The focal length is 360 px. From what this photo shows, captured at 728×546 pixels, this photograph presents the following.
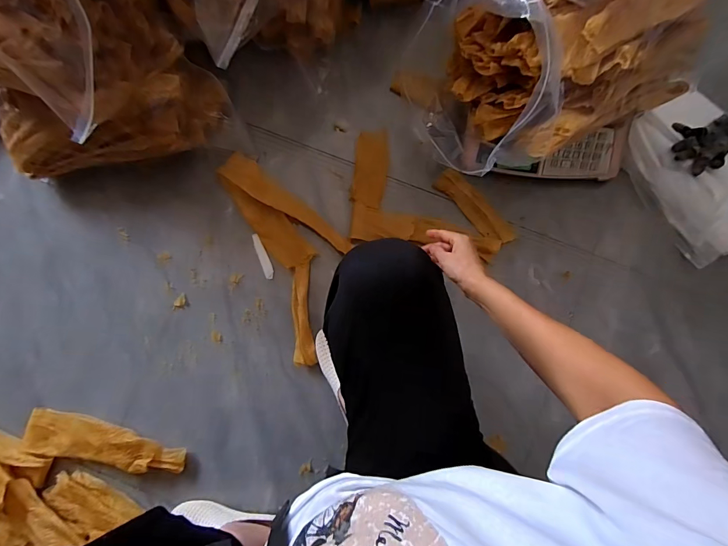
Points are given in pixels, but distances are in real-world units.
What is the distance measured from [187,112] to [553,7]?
66.8cm

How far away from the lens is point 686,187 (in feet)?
2.490

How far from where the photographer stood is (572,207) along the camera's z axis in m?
0.791

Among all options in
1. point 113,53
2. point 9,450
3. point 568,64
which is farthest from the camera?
point 9,450

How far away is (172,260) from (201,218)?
109 mm

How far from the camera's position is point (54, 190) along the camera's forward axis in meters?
0.812

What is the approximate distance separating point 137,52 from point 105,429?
703mm

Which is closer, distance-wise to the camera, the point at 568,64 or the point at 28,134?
the point at 568,64

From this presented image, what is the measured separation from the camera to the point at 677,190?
2.496ft

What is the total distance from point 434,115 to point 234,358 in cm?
61.9

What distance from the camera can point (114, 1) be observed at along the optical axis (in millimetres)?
599

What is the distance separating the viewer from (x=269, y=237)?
2.555ft

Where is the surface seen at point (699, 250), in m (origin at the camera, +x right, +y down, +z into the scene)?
(0.718, -0.046, 0.763)

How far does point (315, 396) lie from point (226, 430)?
19.1 cm

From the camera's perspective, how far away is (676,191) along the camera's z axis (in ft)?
2.498

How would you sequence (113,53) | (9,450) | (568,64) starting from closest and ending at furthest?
(568,64)
(113,53)
(9,450)

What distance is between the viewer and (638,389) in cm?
30.6

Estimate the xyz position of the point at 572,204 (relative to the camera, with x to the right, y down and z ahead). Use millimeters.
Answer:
(458, -149, 793)

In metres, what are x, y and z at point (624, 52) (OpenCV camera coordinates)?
(0.370, -0.312, 0.520)

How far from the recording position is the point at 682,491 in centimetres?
20.1

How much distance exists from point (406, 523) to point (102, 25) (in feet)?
2.609

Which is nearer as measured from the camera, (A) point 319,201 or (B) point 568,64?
(B) point 568,64
